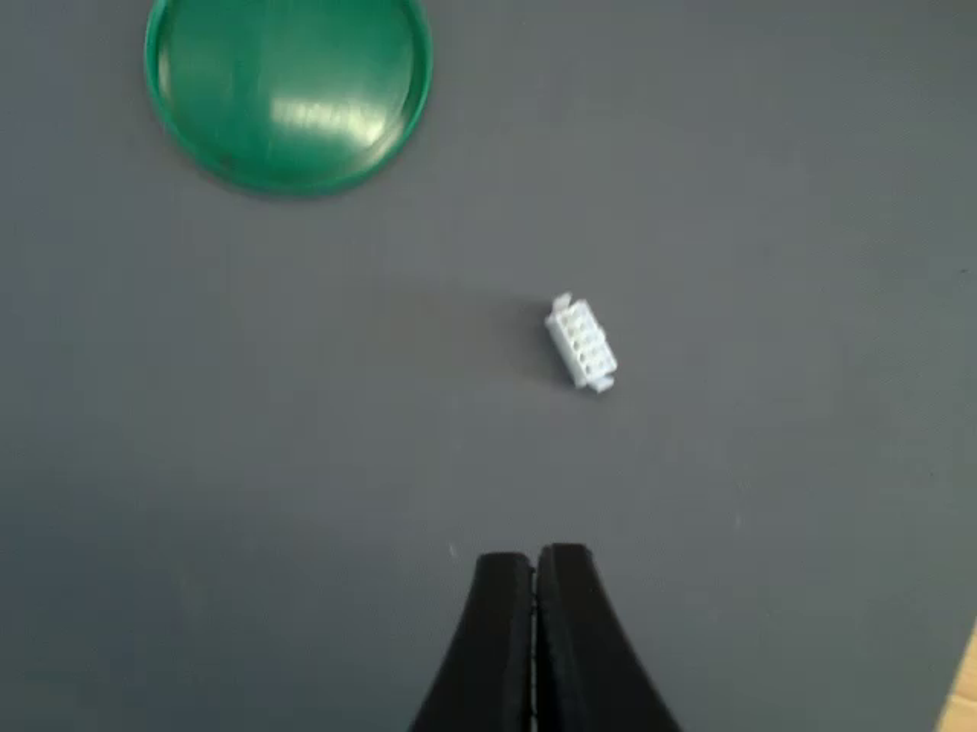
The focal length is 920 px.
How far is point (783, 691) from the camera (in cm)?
30.0
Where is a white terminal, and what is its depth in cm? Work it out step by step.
Position in the image: (574, 328)
Edges: (558, 296), (605, 389)
Apparent size = √((605 - 558)² + (389 - 296)²) = 104 px
Real size ≈ 3.3 cm
Distance = focal length × real size / apparent size = 920 × 3.3 / 104 = 29.2 cm
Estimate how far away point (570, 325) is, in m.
0.285
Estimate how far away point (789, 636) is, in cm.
30.0
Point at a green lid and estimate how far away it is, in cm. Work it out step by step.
Position in the image: (290, 95)
Edges: (151, 96), (425, 96)
Apparent size = 425 - 151 = 274 px
Real size ≈ 8.4 cm
Distance = focal length × real size / apparent size = 920 × 8.4 / 274 = 28.2 cm
